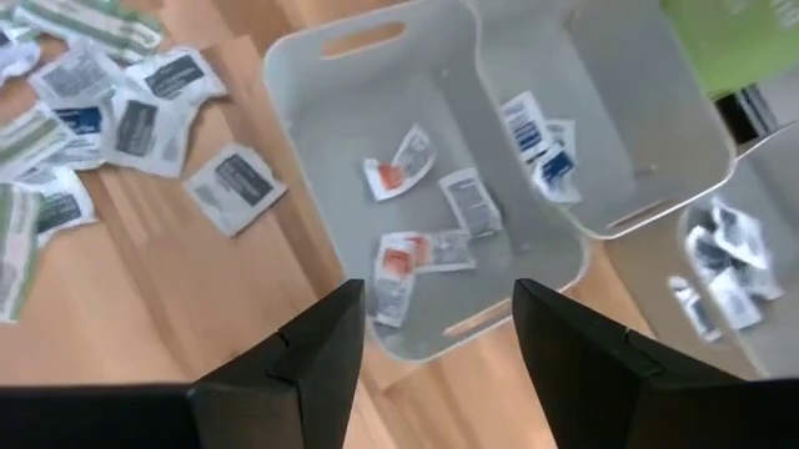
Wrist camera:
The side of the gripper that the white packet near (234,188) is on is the left.
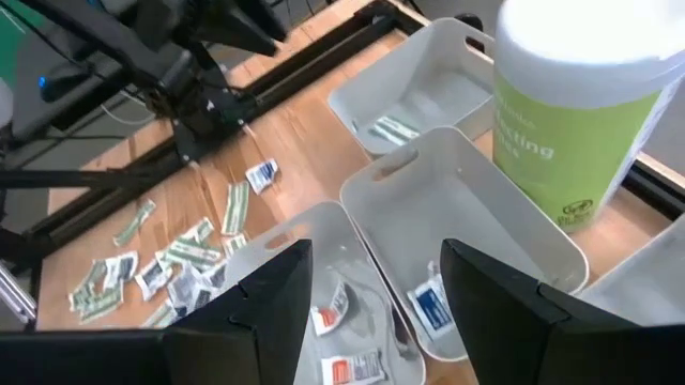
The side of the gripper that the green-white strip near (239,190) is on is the left.
